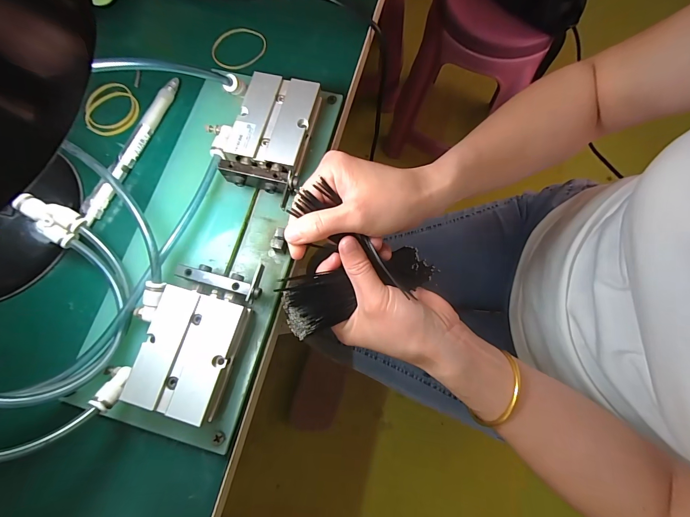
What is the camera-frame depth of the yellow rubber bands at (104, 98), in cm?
28.6
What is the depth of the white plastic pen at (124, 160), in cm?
26.9
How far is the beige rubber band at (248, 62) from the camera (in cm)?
30.3
